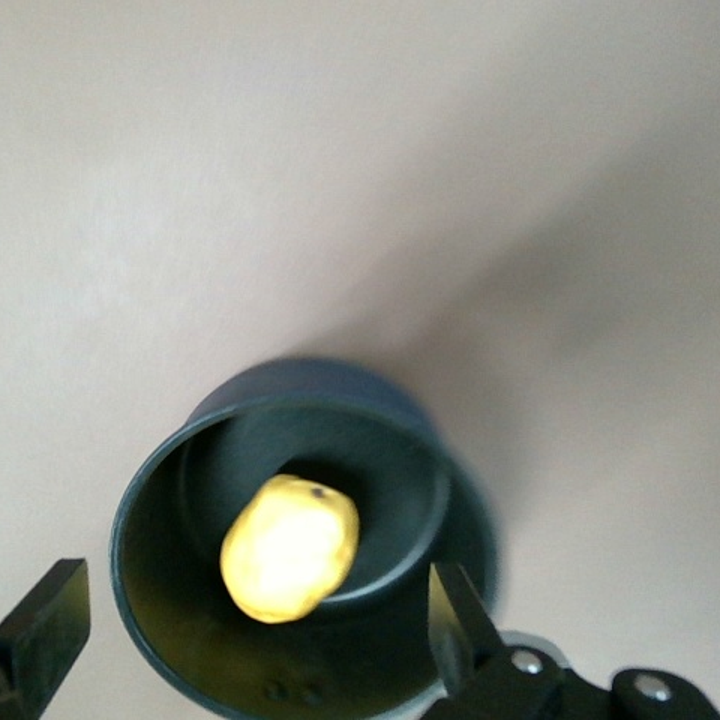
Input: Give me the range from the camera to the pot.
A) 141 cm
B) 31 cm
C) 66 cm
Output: B
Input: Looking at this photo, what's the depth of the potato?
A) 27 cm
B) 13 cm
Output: A
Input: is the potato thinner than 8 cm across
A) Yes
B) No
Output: A
